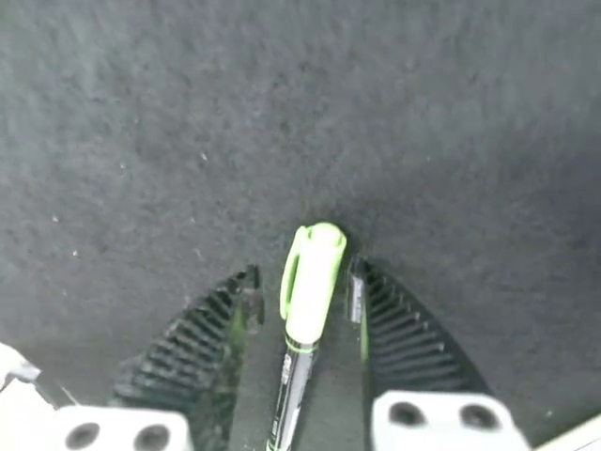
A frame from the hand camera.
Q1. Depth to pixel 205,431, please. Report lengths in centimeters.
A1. approximately 8.2 centimetres

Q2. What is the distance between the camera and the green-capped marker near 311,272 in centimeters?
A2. approximately 12.4 centimetres

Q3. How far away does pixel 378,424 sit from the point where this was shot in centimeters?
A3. approximately 7.4 centimetres

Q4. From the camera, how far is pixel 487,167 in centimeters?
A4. approximately 10.5 centimetres

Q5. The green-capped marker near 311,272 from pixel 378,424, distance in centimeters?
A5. approximately 5.5 centimetres

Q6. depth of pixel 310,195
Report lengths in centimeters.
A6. approximately 11.7 centimetres

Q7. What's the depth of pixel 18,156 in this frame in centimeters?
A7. approximately 12.9 centimetres

